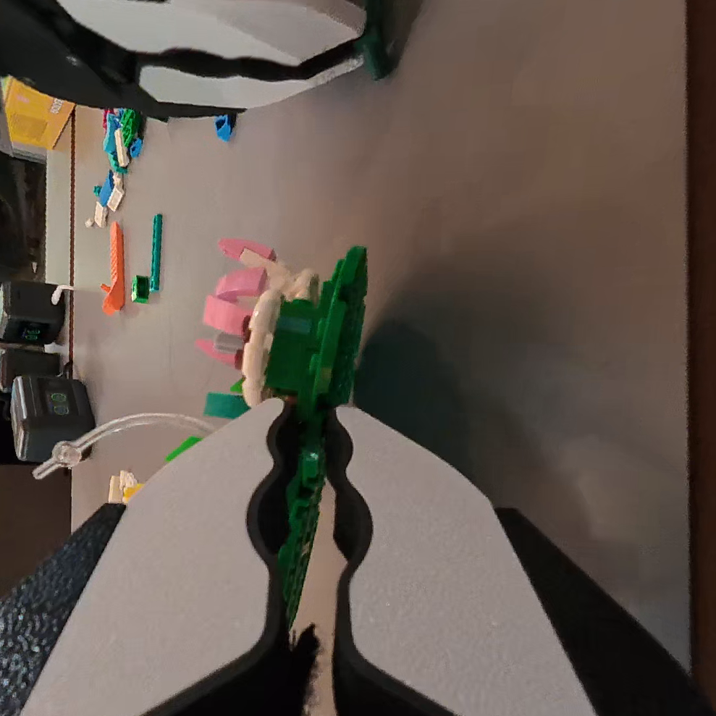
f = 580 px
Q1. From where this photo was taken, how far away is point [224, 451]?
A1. Approximately 10.5 cm

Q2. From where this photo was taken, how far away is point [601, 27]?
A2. Approximately 14.9 cm

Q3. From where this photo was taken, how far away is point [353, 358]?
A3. Approximately 15.7 cm

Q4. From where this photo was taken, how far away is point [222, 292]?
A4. Approximately 16.7 cm

